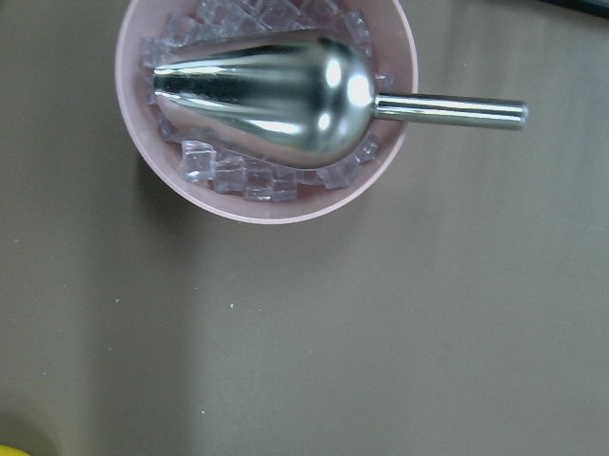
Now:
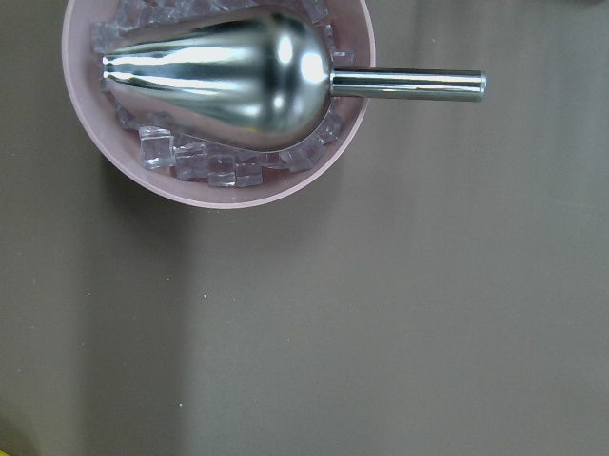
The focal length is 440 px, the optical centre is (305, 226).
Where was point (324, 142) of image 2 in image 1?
[359, 160]
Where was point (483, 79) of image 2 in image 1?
[525, 109]
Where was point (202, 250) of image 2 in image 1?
[231, 260]
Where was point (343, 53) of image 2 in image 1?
[383, 76]
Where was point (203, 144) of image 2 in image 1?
[241, 159]
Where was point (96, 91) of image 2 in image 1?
[142, 104]
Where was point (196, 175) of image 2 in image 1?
[233, 188]
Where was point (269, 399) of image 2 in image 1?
[290, 410]
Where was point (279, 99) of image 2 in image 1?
[324, 120]
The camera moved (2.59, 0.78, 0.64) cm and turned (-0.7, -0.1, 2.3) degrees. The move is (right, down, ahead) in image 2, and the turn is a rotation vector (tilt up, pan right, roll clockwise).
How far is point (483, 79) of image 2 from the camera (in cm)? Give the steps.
In image 1: (525, 109)
Lens distortion: small
Without the rotation = (525, 109) rotated by (0.7, 0.1, -2.3) degrees = (522, 94)
Shift in x = 522 - 483 = 39 px
Pixels from centre = 522 - 305 = 217 px
Depth = (focal length * move right - pixels from centre * move ahead) / shift = (440 * 2.59 - 217 * 0.64) / 39 = (1139.6 - 138.88) / 39 = 1000.72 / 39 = 25.7 cm
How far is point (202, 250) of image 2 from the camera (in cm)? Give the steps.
In image 1: (231, 260)
Lens distortion: small
Without the rotation = (231, 260) rotated by (0.7, 0.1, -2.3) degrees = (233, 258)
Shift in x = 233 - 202 = 31 px
Pixels from centre = 233 - 305 = -72 px
Depth = (focal length * move right - pixels from centre * move ahead) / shift = (440 * 2.59 - (-72) * 0.64) / 31 = (1139.6 - (-46.08)) / 31 = 1185.68 / 31 = 38.2 cm
